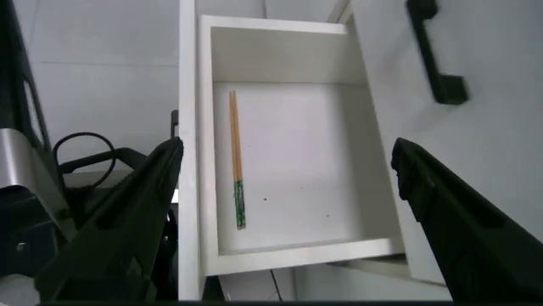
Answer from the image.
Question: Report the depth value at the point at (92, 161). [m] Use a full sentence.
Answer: Looking through the camera, the point at (92, 161) is about 0.562 metres away.

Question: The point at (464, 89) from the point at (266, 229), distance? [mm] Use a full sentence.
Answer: The segment joining the point at (464, 89) and the point at (266, 229) has a length of 317 millimetres.

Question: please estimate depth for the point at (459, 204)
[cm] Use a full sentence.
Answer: Measured from the camera, the point at (459, 204) is 8.4 centimetres away.

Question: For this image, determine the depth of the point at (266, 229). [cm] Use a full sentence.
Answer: In camera coordinates, the point at (266, 229) has a depth of 42.9 centimetres.

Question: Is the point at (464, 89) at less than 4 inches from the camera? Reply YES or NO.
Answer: NO

